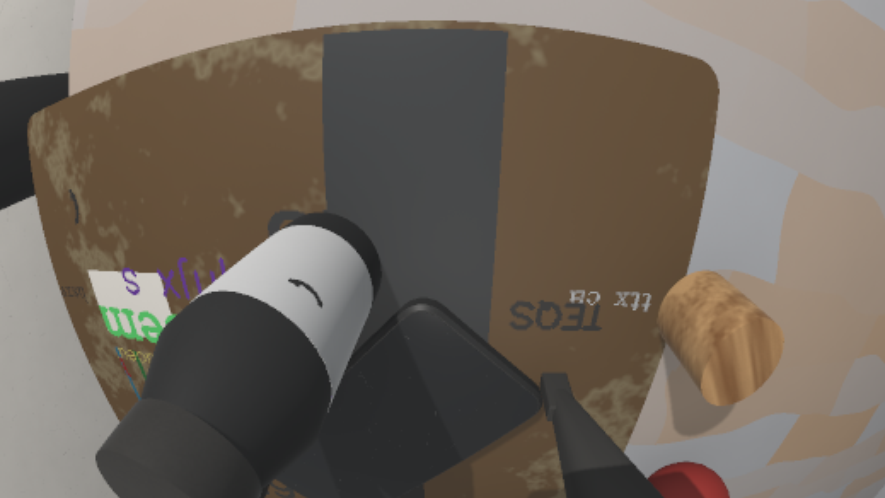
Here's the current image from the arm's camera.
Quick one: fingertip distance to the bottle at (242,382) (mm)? I'd put it at 98 mm.
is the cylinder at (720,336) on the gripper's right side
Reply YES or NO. YES.
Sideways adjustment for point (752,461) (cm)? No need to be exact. 21 cm to the right or so.
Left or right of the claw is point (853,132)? From what I can see, right.
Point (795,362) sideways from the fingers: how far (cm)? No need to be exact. I'd say 20 cm to the right.
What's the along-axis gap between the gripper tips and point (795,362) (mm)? Around 5 mm to go.
